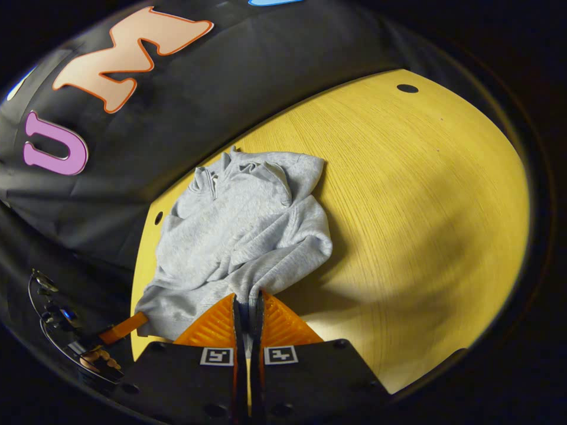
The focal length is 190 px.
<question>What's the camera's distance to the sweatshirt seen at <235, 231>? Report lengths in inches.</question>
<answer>11.4 in</answer>
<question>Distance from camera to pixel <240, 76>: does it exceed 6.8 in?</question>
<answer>Yes</answer>
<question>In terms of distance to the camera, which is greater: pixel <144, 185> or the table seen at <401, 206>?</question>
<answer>Pixel <144, 185></answer>
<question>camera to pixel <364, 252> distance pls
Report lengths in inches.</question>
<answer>8.4 in</answer>
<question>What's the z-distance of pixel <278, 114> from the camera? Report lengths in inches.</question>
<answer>18.4 in</answer>
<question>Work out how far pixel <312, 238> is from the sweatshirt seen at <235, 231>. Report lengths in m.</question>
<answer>0.141 m</answer>
